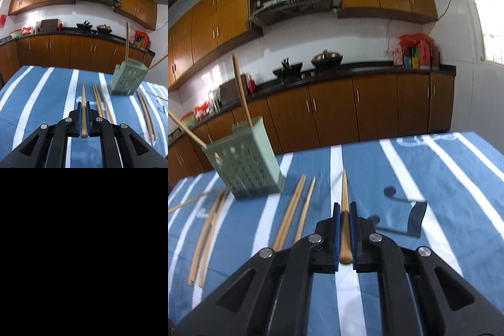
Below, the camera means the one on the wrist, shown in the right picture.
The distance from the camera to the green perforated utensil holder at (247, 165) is 26 centimetres.
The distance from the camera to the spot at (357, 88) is 125 centimetres.
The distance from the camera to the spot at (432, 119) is 147 centimetres.
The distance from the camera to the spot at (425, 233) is 19 centimetres.
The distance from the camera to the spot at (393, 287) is 4 centimetres.
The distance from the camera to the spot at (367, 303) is 13 centimetres.
